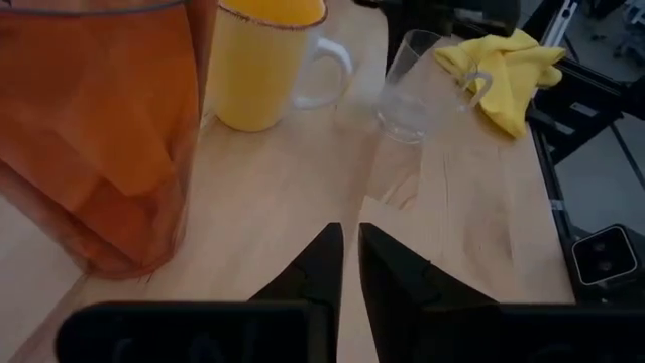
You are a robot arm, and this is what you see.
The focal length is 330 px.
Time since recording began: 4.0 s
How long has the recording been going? 4.0 seconds
What's the 3D distance the tumbler at column 95, row 132 to the spot at column 293, row 192? 6.7 inches
At what distance from the camera does point column 485, row 213 appear? 12.0 inches
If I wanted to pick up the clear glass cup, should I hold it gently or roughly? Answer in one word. Gently
Guess how far the tumbler at column 95, row 132 is from the lens. 3.6 inches
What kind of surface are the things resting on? They are resting on a light wooden tabletop.
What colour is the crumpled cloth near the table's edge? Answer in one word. Yellow
Which has the larger depth value, the spot at column 293, row 192 or point column 400, row 116? Point column 400, row 116
